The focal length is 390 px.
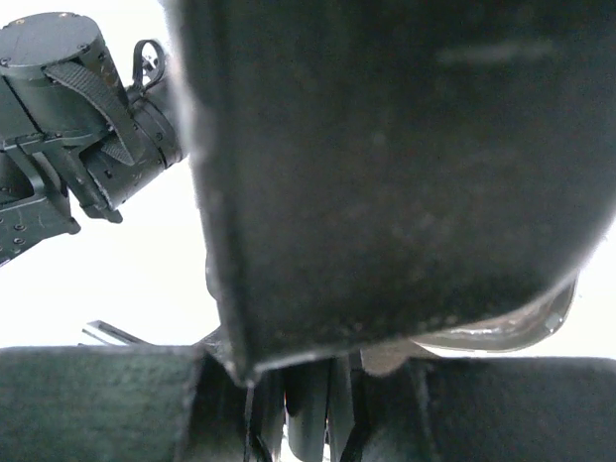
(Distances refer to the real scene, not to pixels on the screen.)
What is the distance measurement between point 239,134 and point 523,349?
1.239 feet

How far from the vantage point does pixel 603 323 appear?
31.4 cm

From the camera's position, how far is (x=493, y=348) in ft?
1.07

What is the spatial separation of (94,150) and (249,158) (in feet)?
0.83

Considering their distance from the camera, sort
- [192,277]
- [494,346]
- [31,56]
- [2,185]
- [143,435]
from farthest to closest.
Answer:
[192,277]
[494,346]
[2,185]
[31,56]
[143,435]

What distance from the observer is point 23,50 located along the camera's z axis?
0.656 ft

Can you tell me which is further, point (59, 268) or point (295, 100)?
point (59, 268)

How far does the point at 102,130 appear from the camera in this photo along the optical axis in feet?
0.78

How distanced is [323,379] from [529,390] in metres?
0.06

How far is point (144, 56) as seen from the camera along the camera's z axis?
31.2 cm

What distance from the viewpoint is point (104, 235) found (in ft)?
2.86

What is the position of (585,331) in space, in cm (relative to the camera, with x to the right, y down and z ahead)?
(23.3, 8.5, 32.1)

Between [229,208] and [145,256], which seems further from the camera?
[145,256]

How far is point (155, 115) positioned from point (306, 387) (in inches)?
9.84

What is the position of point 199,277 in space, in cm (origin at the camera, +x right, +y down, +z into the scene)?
(-17.8, 7.6, 64.0)

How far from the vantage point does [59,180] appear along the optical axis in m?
0.25

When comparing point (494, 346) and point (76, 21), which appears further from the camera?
point (494, 346)

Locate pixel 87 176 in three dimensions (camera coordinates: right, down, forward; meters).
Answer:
(-0.144, -0.035, 0.253)

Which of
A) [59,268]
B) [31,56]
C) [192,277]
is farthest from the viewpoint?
[59,268]

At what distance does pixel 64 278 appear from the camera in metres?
0.81

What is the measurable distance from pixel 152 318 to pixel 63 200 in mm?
483

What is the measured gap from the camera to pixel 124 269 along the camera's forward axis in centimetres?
79.0

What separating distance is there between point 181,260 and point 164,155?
1.400 ft
